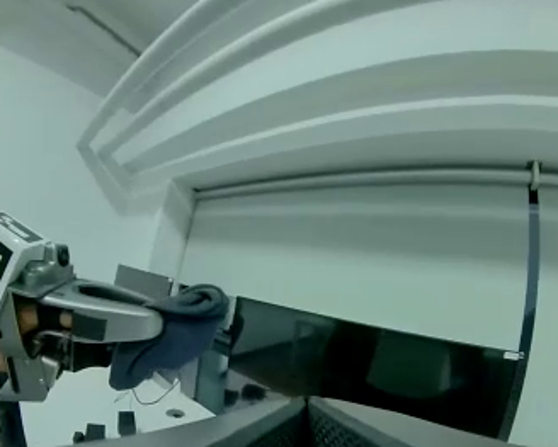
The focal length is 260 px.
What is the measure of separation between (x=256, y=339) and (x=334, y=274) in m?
0.491

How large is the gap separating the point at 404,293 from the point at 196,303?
774 mm

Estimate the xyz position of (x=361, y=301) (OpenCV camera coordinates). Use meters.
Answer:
(0.300, 0.280, 0.872)

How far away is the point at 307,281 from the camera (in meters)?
1.044

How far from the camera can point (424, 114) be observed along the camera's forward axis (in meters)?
0.742

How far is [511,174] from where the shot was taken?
2.194 feet

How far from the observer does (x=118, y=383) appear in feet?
0.625

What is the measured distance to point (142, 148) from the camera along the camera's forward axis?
1830mm

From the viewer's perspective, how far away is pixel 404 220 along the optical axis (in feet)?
2.898

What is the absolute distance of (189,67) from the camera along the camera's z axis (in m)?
2.017

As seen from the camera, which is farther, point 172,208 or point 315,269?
point 172,208

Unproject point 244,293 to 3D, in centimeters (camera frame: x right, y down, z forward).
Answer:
(-17.7, 33.8, 123.5)

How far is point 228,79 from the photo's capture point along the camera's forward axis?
4.222 feet

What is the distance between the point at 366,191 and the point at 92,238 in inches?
80.78

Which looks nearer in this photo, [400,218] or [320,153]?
[400,218]

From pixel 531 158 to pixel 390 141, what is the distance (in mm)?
479

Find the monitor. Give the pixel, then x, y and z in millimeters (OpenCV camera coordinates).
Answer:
(380, 357), at (182, 240, 399)

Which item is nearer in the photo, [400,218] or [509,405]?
[509,405]
